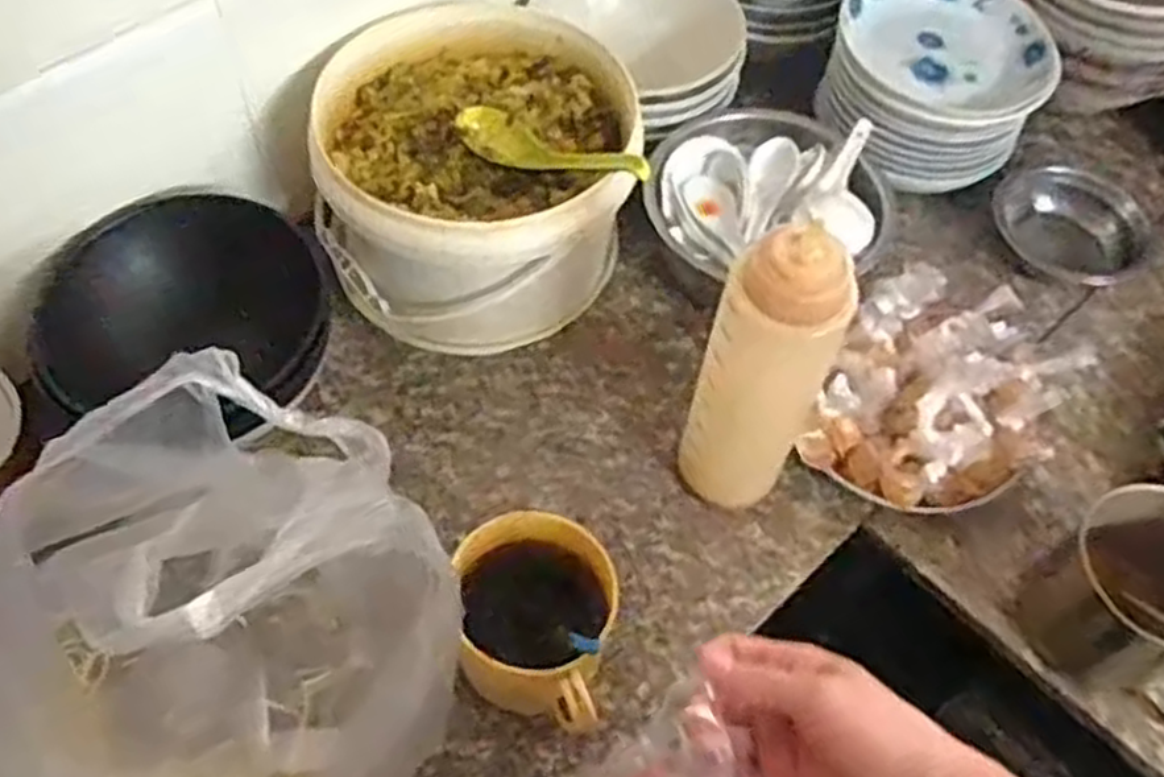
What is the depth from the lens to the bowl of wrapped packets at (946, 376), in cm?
68.0
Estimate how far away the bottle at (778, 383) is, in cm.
60.7
